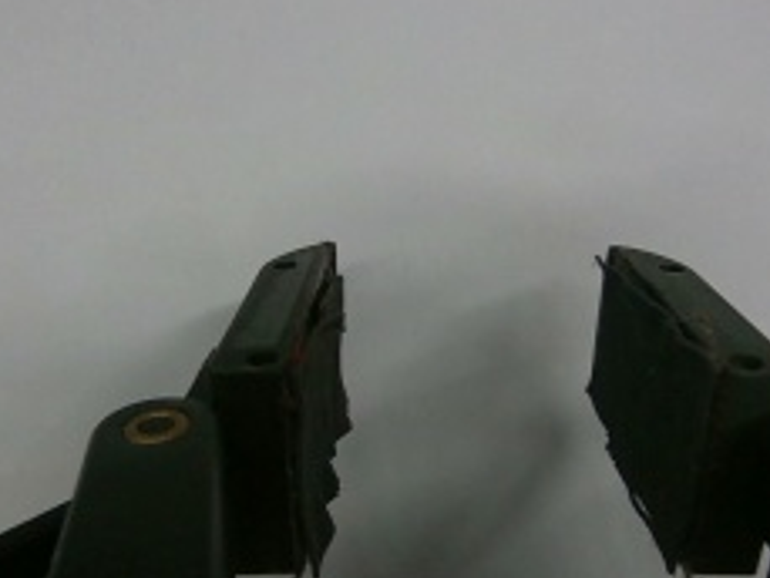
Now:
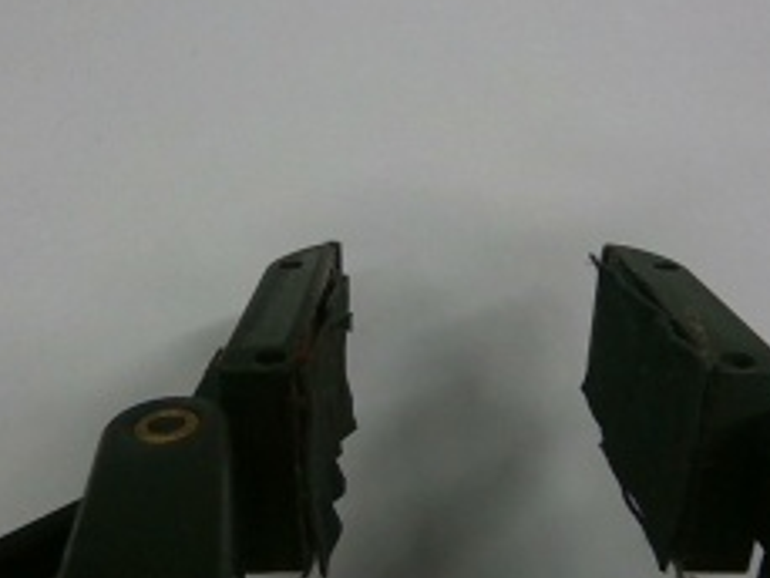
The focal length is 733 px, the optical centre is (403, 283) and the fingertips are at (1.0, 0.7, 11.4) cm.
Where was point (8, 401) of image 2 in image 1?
[13, 386]
